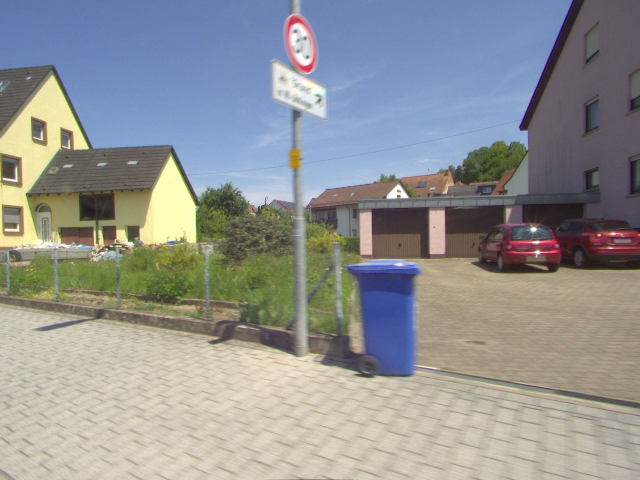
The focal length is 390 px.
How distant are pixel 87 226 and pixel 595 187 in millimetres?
26816

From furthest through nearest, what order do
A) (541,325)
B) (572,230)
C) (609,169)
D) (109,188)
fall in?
(109,188) > (609,169) > (572,230) > (541,325)

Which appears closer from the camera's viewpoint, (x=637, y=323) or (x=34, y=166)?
(x=637, y=323)

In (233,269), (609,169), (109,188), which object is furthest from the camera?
(109,188)

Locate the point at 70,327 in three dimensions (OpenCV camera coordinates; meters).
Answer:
(-3.95, 1.33, 6.09)

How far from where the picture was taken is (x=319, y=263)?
11.1 m

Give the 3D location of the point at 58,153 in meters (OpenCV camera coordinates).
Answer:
(-17.51, -5.56, 25.87)

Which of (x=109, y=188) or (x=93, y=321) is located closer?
(x=93, y=321)

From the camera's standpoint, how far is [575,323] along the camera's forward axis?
5886 mm

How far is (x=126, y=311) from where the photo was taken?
6398 mm

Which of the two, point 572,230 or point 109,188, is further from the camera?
point 109,188

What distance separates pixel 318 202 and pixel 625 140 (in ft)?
162

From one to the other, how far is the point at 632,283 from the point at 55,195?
2804 centimetres

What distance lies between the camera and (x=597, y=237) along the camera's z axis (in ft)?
39.4

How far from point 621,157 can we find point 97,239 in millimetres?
26428

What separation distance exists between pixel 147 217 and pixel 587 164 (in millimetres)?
22667

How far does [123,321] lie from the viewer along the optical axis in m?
6.31

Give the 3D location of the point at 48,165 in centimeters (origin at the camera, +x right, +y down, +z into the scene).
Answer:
(-1762, -461, 2502)

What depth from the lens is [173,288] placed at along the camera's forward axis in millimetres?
7982

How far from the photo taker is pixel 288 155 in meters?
4.36

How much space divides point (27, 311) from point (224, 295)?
389 centimetres

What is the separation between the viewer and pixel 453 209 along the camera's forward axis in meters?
17.2

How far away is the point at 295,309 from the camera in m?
5.21
